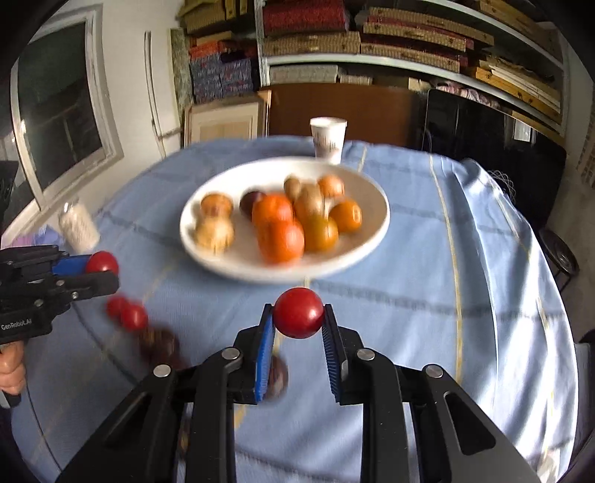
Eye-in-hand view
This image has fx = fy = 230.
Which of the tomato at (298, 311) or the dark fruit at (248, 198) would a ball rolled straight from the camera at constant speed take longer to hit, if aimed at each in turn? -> the dark fruit
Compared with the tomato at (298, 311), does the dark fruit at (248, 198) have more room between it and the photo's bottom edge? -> yes
